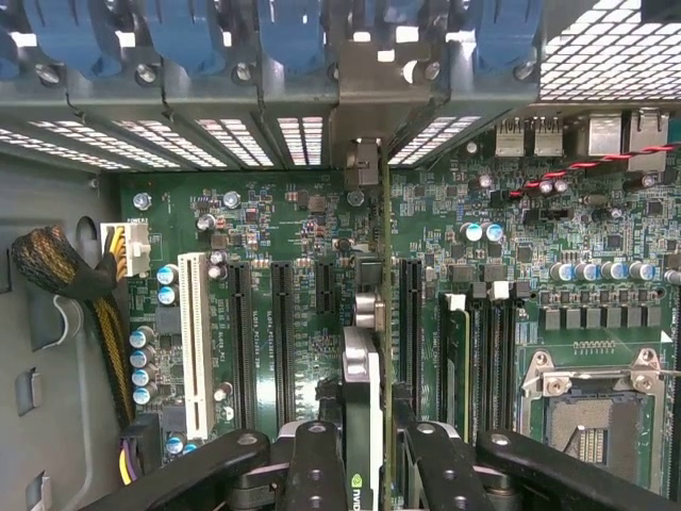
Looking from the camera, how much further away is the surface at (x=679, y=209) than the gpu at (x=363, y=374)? 7.5cm.
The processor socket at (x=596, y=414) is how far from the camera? 21.2cm.
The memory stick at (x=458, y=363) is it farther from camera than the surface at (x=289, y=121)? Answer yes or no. Yes.
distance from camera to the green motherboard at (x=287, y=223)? 20.0cm.
